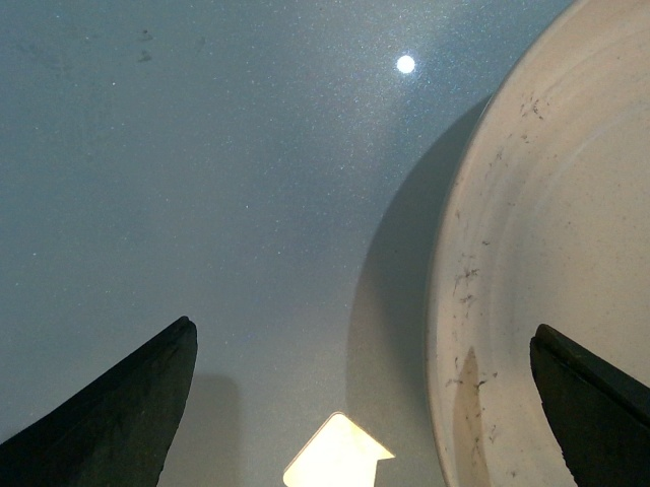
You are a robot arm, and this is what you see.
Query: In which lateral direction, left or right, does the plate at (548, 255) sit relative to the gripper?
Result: Right
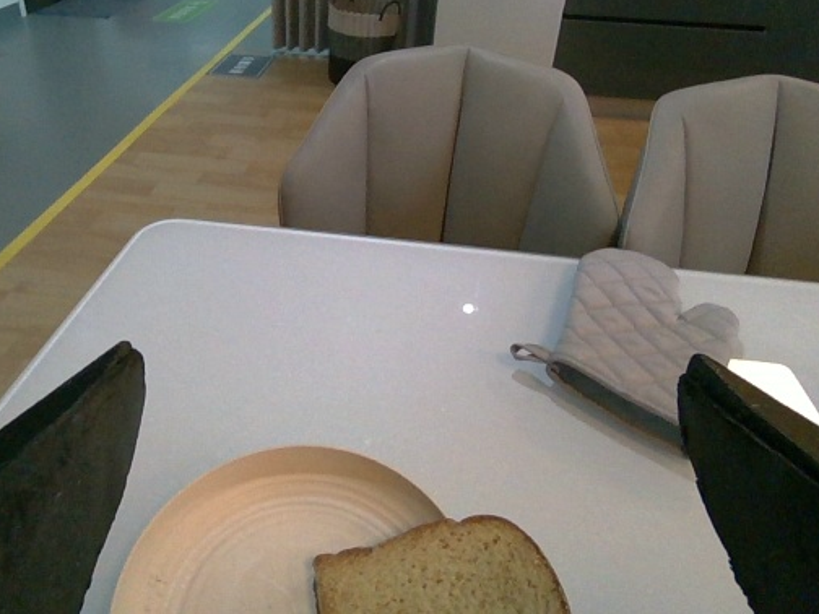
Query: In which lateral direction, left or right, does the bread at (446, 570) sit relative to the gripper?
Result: Right
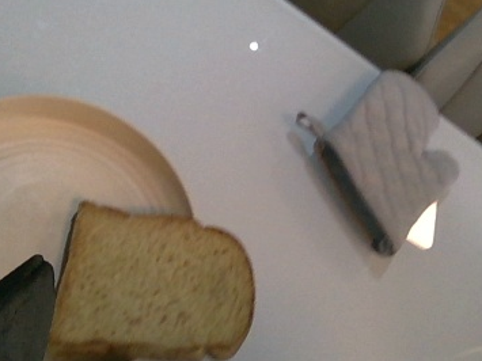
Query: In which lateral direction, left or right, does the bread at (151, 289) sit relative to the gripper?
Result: Left
